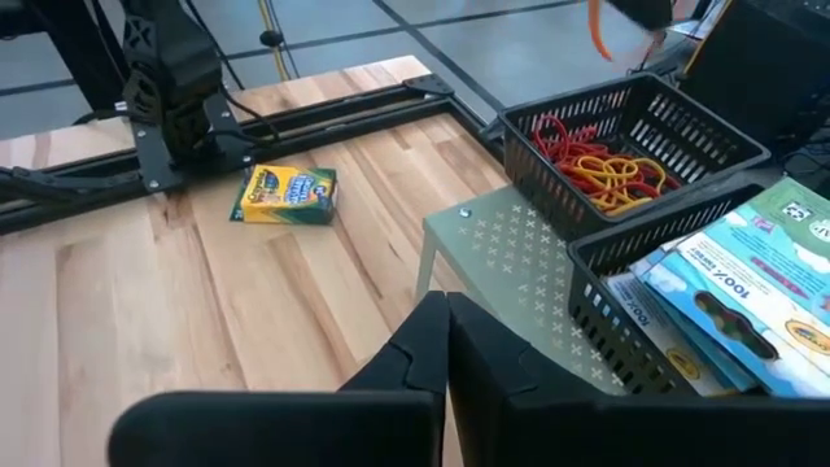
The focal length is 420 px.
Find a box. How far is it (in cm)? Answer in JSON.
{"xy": [287, 193], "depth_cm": 48.4}
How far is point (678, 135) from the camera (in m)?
0.325
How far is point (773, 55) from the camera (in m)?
1.780
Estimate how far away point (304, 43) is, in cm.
262.0
